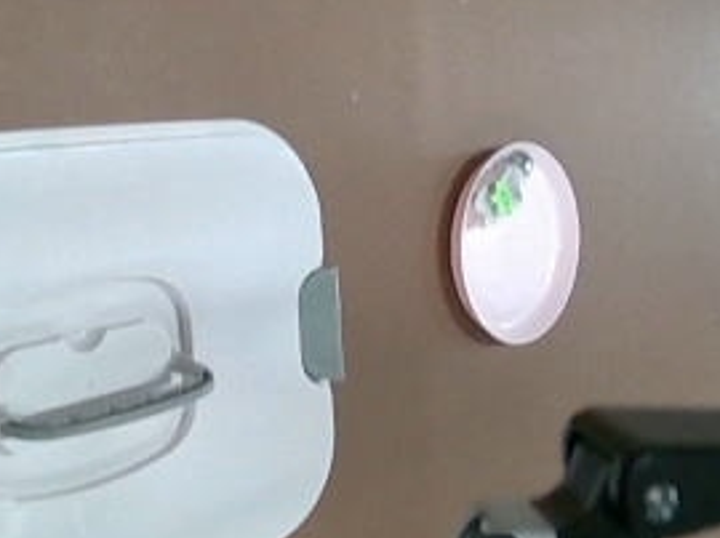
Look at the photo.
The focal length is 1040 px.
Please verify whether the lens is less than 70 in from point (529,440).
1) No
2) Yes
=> 2) Yes
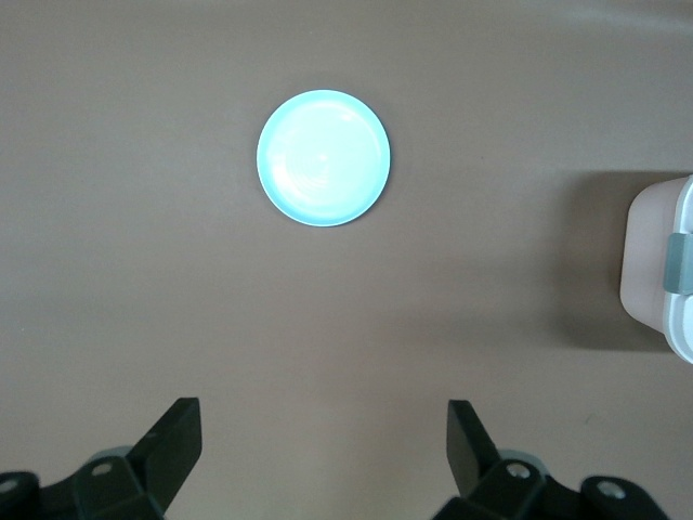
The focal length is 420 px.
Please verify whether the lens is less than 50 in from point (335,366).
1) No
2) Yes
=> 2) Yes
